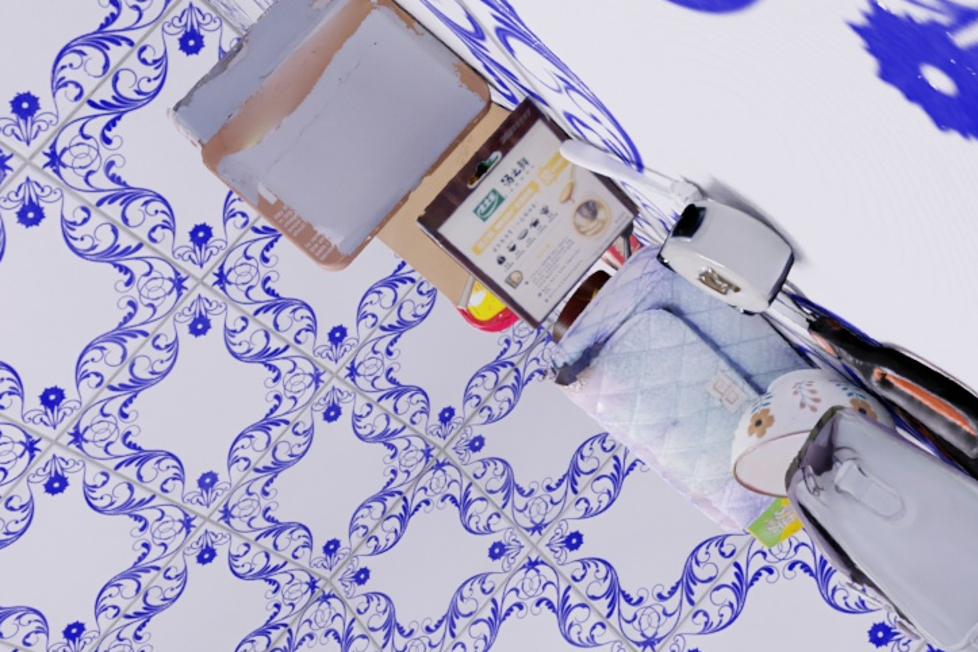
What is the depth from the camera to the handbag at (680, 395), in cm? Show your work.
Edges: (564, 333), (797, 529)
Physical size parallel to the image plane ≈ 21.7 cm
Apparent size = √((797 - 564)² + (529 - 333)²) = 304 px
Focal length ≈ 1240 px
Depth = focal length · physical size / apparent size = 1240 · 21.7 / 304 = 88.5 cm
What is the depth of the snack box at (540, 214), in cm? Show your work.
Edges: (566, 132), (453, 257)
Physical size parallel to the image plane ≈ 11.5 cm
Apparent size = √((566 - 453)² + (257 - 132)²) = 169 px
Depth = focal length · physical size / apparent size = 1240 · 11.5 / 169 = 84.4 cm
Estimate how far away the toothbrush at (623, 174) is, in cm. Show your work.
Edges: (563, 143), (698, 202)
Physical size parallel to the image plane ≈ 8.9 cm
Apparent size = √((698 - 563)² + (202 - 143)²) = 147 px
Depth = focal length · physical size / apparent size = 1240 · 8.9 / 147 = 75.1 cm
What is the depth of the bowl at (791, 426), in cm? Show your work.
Edges: (736, 480), (869, 394)
Physical size parallel to the image plane ≈ 10.6 cm
Apparent size = √((869 - 736)² + (480 - 394)²) = 158 px
Depth = focal length · physical size / apparent size = 1240 · 10.6 / 158 = 83.2 cm
